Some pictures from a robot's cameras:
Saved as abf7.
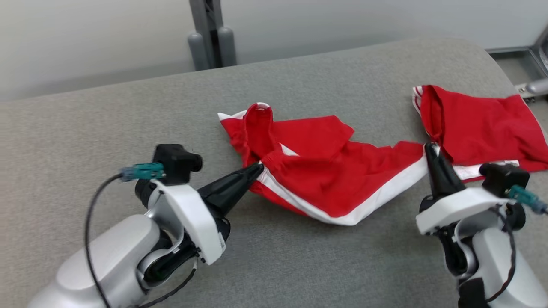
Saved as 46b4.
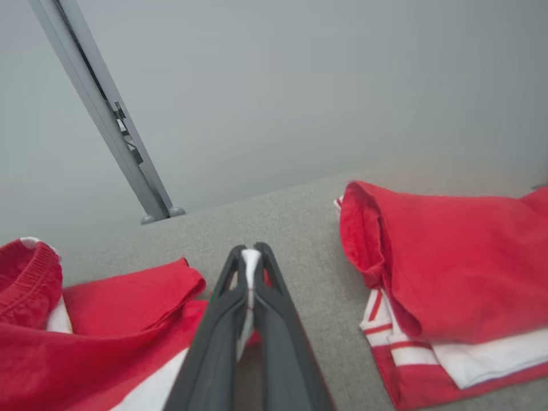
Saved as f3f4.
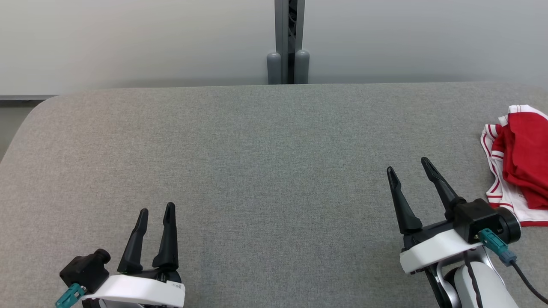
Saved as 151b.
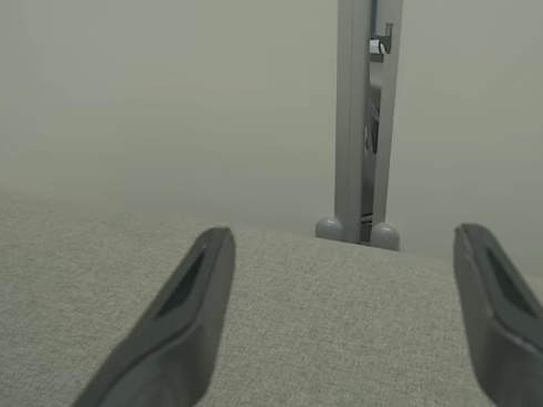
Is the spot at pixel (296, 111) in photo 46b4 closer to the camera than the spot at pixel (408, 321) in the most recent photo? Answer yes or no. no
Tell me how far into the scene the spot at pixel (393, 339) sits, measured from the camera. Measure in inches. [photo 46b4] 6.2
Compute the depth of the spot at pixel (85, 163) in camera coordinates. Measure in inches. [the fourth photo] 34.5
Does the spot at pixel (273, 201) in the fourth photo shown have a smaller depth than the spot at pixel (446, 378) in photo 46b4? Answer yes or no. no
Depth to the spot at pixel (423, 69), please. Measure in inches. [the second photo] 23.6
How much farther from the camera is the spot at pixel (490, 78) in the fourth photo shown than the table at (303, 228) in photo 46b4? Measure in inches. 11.7
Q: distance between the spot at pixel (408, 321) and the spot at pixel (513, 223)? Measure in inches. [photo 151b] 15.3
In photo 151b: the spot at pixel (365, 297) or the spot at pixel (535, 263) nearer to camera spot at pixel (365, 297)
